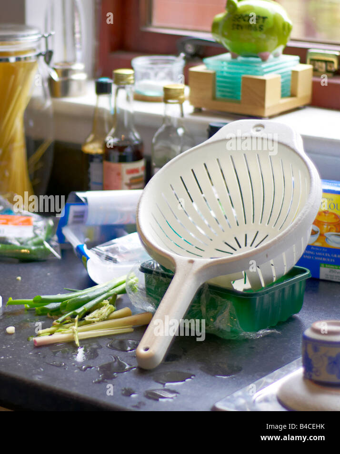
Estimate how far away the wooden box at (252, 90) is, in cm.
197.8
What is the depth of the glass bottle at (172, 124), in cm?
195.4
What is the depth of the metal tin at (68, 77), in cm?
212.0
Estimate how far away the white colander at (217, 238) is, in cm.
174.9
